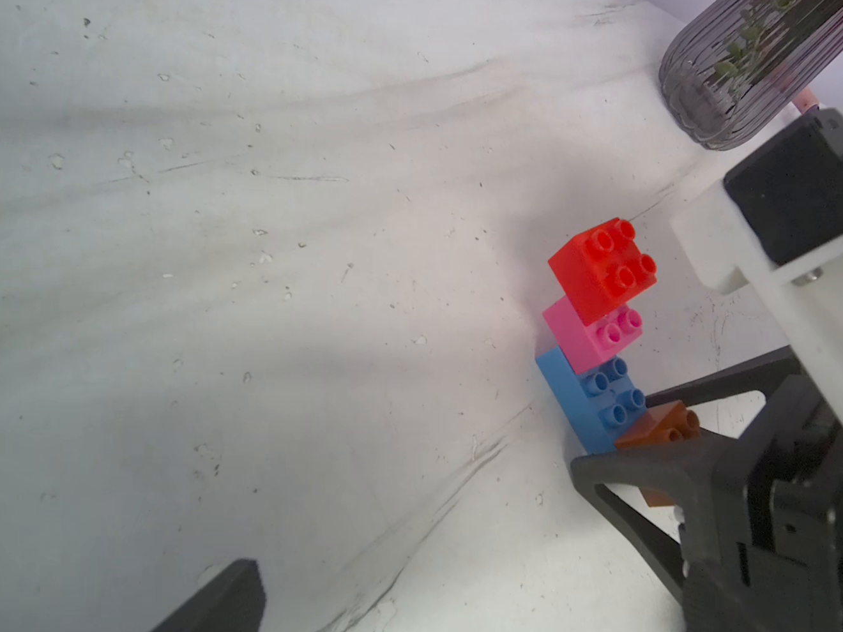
(1) For the next grasp on the lego seen at x=601, y=268, shift left or shift right?
Solution: Hmm, right.
(2) From the wrist camera, does the blue brick seen at x=601, y=401 show up left or right of the gripper?
Solution: Pretty sure it's right.
(3) Along the tool's pointing axis, how far past the tip is the lego seen at x=601, y=268?
Solution: Roughly 10.3 cm ahead of the tips.
(4) How far forward until the jaws are level with the blue brick seen at x=601, y=401?
Solution: The blue brick seen at x=601, y=401 is 10.3 cm ahead.
(5) Looking at the wrist camera feed, what's the up/down separation between the lego seen at x=601, y=268 and the gripper's pointing line?
Solution: Move 3.5 cm up.
